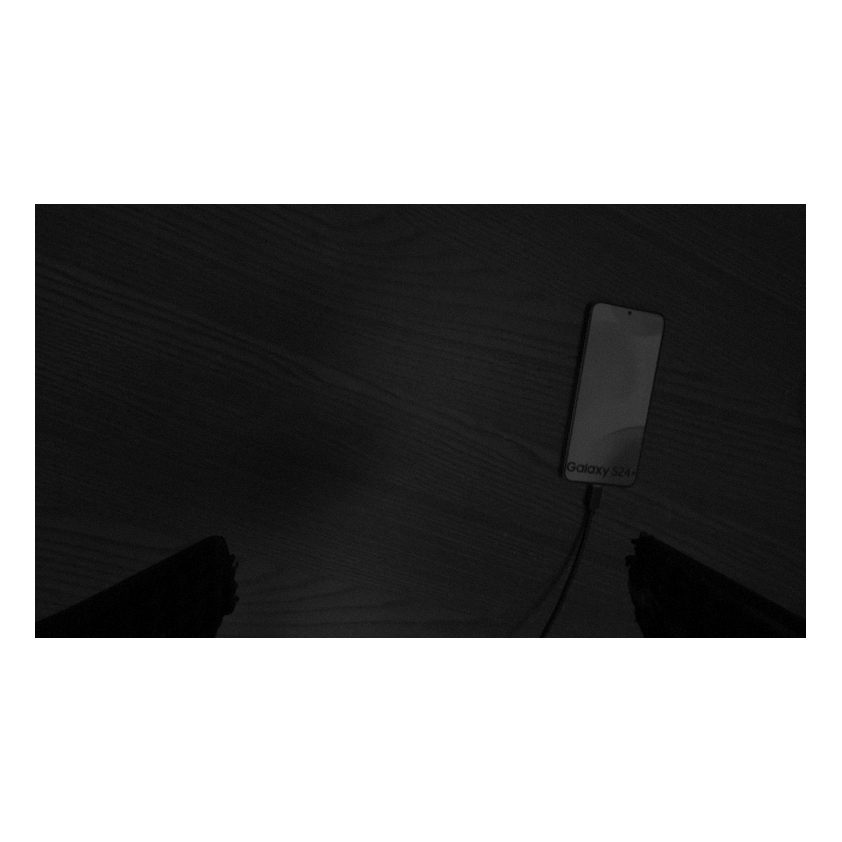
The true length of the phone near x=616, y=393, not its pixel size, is 15.5 cm.
